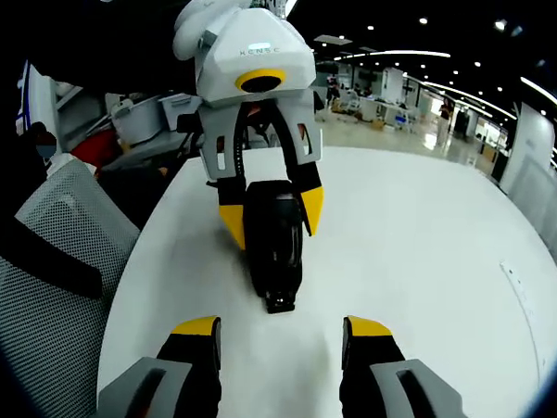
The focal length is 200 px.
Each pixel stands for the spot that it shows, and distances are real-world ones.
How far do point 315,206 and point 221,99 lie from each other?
0.387ft

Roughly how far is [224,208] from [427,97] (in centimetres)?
605.9

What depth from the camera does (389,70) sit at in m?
3.66

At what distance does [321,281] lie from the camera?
182 millimetres

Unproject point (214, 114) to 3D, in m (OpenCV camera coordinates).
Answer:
(-0.051, -0.075, 0.137)

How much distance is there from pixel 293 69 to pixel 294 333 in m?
0.19

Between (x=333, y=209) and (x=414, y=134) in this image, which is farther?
(x=414, y=134)

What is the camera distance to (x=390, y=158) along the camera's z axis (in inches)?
17.87

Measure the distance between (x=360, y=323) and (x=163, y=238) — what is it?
0.826 ft

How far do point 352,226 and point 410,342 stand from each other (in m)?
0.16

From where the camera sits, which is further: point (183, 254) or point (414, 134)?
point (414, 134)

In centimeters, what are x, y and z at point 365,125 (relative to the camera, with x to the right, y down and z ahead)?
(185.2, -182.7, 366.9)

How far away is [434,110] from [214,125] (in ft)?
19.77

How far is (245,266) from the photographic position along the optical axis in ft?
0.66

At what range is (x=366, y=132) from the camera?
131.40 inches

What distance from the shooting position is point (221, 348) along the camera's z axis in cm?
12.9

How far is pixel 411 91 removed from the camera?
3.71 meters

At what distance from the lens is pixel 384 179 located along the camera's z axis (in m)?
0.35

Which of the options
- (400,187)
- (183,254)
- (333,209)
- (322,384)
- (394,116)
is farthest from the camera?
(394,116)

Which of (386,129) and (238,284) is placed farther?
(386,129)

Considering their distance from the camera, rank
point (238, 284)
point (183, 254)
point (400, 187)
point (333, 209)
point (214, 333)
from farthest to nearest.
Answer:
point (400, 187) > point (333, 209) > point (183, 254) > point (238, 284) > point (214, 333)

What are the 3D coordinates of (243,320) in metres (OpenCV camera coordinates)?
(-0.032, 0.098, 0.152)

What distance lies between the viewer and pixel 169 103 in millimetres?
945
